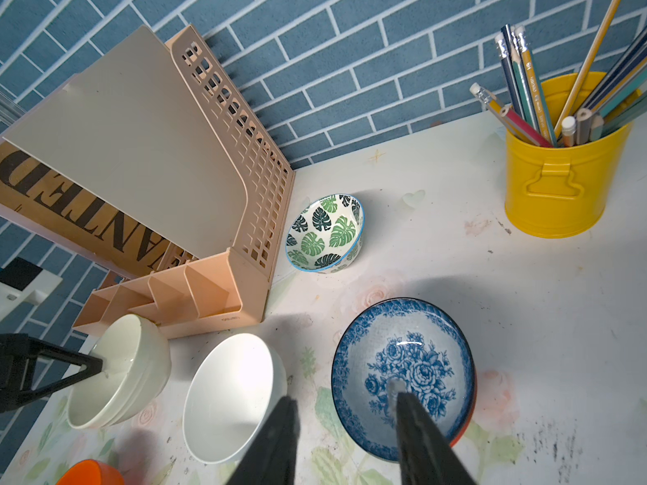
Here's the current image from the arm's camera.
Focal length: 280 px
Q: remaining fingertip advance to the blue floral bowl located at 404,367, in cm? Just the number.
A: 13.0
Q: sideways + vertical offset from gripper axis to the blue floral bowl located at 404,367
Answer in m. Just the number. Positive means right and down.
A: 0.061, 0.131
